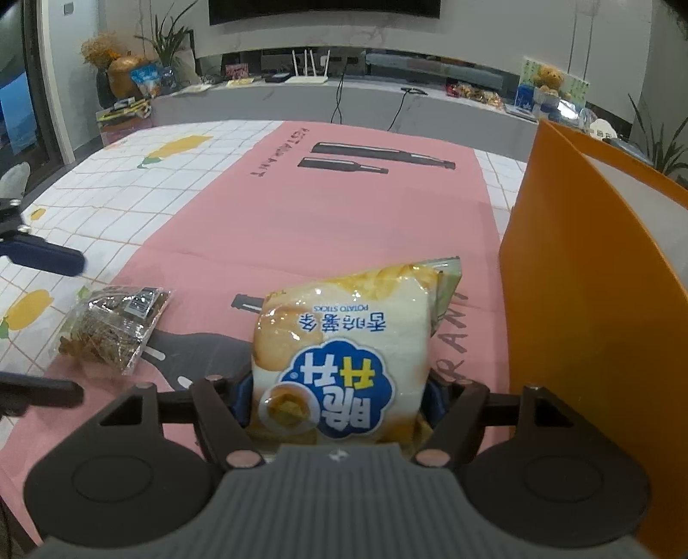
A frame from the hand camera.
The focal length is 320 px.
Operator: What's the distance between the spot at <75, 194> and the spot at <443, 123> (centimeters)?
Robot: 134.8 centimeters
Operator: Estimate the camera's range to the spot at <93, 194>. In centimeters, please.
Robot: 31.6 centimeters
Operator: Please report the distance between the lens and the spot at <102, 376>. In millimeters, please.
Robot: 149 millimeters
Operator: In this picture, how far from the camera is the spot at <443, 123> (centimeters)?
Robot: 122.0 centimeters
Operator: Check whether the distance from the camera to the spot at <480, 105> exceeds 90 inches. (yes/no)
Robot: no
